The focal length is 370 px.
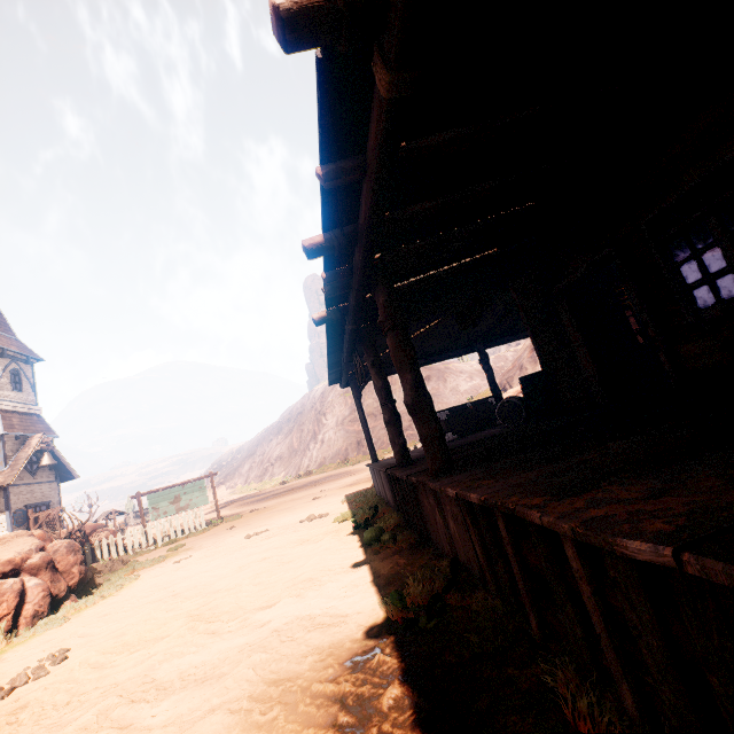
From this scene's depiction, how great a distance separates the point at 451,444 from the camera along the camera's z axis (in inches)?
337

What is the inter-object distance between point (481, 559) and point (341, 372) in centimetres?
700

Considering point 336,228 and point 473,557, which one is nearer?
point 473,557

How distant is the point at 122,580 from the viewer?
8938 millimetres

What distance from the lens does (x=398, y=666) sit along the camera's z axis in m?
2.60

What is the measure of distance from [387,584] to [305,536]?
452 cm

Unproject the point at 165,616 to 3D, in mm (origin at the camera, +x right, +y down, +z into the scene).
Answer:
(-2974, 3685, 5422)

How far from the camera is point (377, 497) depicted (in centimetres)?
970

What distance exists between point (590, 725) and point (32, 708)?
517cm

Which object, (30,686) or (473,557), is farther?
(30,686)

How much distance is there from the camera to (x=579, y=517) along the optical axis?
5.42 ft

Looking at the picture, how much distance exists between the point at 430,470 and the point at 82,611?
26.1 ft

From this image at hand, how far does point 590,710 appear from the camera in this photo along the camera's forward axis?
67.1 inches

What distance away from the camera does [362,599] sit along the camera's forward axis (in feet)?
12.8

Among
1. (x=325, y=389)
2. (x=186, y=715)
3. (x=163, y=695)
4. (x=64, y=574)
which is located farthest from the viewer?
(x=325, y=389)

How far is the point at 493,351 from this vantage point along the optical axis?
219ft

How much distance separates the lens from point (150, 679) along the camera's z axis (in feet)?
11.7

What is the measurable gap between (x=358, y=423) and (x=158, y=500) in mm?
28953

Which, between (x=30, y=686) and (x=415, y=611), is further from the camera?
(x=30, y=686)

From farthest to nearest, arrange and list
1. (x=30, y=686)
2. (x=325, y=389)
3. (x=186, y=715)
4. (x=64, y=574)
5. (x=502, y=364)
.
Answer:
1. (x=325, y=389)
2. (x=502, y=364)
3. (x=64, y=574)
4. (x=30, y=686)
5. (x=186, y=715)

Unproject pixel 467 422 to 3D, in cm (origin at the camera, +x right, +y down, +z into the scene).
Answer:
(280, 155, 1026)

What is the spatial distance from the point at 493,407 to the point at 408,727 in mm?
9486

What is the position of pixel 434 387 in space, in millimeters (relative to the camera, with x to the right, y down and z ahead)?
(8055, 2410, 44062)
